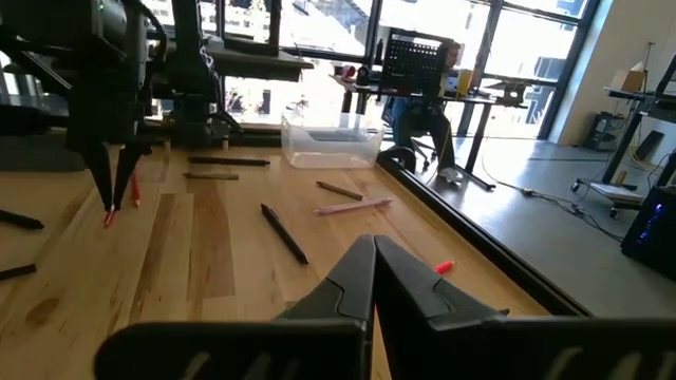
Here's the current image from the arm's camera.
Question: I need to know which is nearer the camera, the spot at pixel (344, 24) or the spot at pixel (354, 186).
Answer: the spot at pixel (354, 186)

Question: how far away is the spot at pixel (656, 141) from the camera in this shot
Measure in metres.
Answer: ~3.35 m

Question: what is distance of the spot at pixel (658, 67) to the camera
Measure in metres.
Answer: ~4.62 m

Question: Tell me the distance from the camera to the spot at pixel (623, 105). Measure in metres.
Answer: ~4.72 m

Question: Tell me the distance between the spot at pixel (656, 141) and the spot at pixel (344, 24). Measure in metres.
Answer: ~3.31 m

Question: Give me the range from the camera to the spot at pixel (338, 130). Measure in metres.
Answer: ~0.75 m

